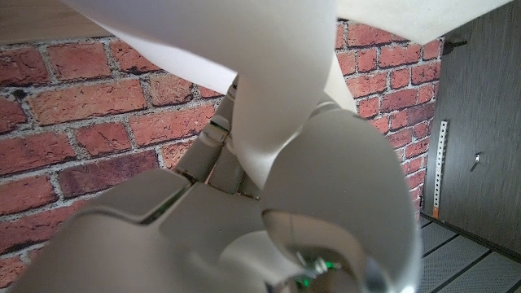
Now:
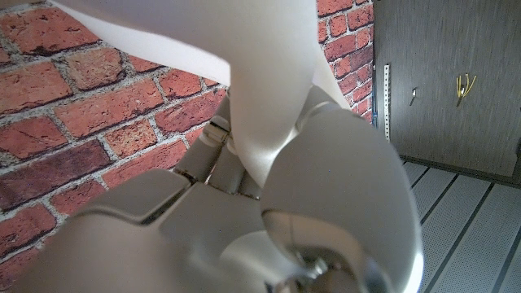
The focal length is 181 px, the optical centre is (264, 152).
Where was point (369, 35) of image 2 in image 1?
[433, 92]
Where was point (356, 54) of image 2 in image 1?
[415, 109]
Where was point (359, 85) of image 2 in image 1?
[414, 141]
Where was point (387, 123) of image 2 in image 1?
[437, 184]
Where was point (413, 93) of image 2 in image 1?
[477, 158]
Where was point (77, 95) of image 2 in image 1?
[150, 109]
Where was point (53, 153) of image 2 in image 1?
[116, 155]
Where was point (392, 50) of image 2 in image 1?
[453, 107]
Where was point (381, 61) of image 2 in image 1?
[438, 116]
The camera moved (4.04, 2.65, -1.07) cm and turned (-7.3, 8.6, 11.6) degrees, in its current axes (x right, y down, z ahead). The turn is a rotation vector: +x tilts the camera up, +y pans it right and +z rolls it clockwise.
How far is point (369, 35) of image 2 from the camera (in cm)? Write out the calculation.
Match in image 1: (433, 92)
Lens distortion: small, but non-square pixels can throw off triangulation
Estimated depth ≈ 75.4 cm
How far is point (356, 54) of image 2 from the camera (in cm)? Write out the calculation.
Match in image 1: (415, 109)
Lens distortion: small, but non-square pixels can throw off triangulation
Estimated depth ≈ 73.7 cm
